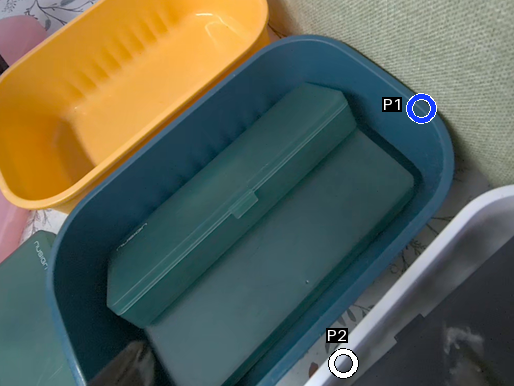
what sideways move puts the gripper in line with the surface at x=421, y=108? Right: 74 millimeters.
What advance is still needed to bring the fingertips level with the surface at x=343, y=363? 49 millimeters.
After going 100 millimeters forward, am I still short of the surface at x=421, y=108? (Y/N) Y.
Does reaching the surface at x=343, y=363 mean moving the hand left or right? Right.
